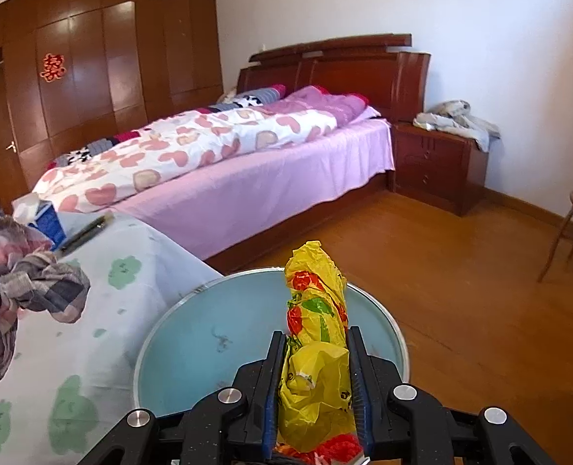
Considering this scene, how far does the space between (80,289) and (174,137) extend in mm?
1142

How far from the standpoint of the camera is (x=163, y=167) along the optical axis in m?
1.10

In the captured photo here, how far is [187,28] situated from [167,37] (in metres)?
0.29

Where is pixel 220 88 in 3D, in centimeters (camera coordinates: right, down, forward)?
(-89.9, -193.0, 366.9)

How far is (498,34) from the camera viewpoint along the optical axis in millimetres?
1204

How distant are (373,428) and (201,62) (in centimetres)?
412.6

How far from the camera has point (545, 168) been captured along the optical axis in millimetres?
1328

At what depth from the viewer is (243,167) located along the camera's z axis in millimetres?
1220

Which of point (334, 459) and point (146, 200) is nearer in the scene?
point (334, 459)

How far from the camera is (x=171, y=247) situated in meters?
0.41

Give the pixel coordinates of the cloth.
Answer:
(15, 279)

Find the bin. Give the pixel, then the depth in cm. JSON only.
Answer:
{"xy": [198, 347], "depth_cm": 29.3}

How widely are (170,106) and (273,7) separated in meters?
1.67

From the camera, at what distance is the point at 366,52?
6.105 ft

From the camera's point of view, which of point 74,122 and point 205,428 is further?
point 74,122

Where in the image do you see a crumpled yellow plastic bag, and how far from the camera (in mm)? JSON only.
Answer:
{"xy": [316, 314], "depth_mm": 114}

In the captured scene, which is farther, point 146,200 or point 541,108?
point 541,108

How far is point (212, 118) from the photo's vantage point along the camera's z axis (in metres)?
1.62

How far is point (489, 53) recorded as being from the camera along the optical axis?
4.313ft

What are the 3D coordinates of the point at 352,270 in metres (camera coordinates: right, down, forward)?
(0.280, 0.161, 1.269)
